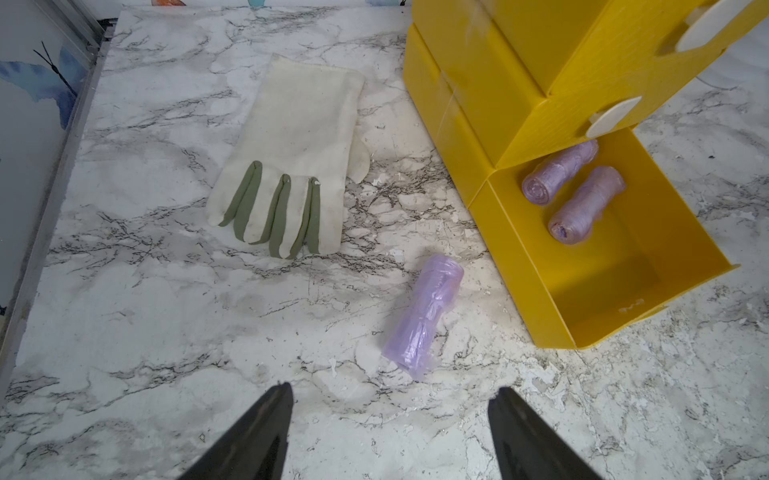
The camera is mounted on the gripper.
[request] To separate the loose purple roll from the pale glove by inserting the gripper between them, on which side of the loose purple roll does it enter in the image, right or left?
[reply] left
[request] From the camera's viewpoint, on which side of the pale glove is the loose purple roll located: left or right?
[reply] right
